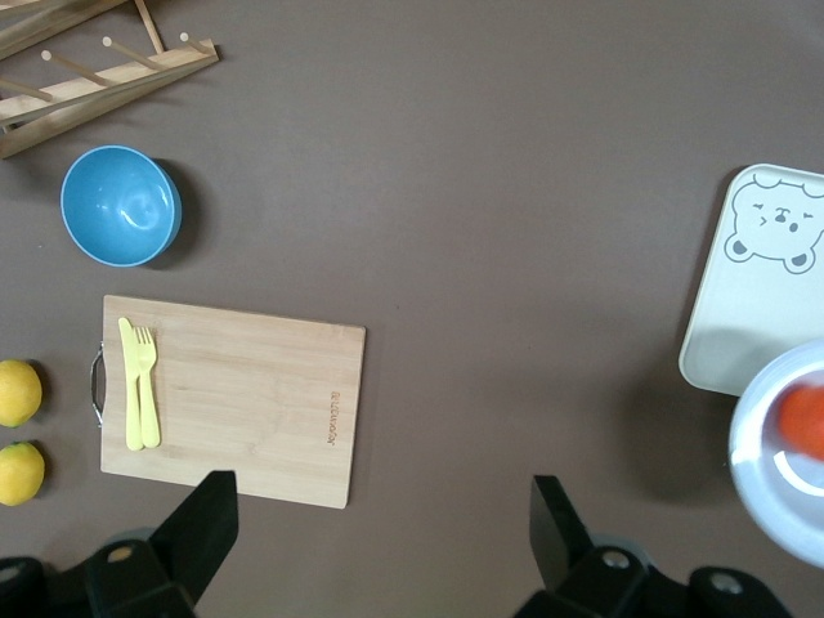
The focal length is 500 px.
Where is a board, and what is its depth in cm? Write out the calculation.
Position in the image: (231, 399)
Edges: (106, 386), (356, 419)
Size in the image = √((356 − 106)² + (419 − 386)²) = 252 px
Actual size ≈ 32.6 cm
Distance = focal length × actual size ÷ size in the image = 500 × 32.6 ÷ 252 = 64.7 cm
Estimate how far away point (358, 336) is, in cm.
60.8
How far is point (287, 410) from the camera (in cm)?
62.7
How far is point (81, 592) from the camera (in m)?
0.099
